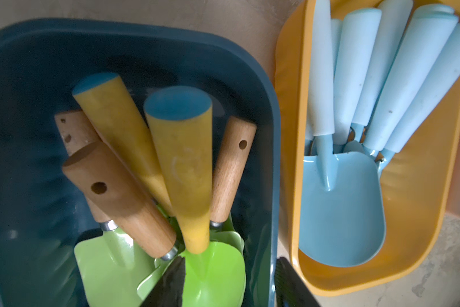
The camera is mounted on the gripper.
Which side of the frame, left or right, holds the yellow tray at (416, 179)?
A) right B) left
A) right
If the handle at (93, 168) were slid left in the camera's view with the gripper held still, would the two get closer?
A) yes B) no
B) no
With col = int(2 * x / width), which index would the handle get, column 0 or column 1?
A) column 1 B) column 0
B) column 0
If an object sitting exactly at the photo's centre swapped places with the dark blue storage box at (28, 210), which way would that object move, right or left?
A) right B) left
B) left
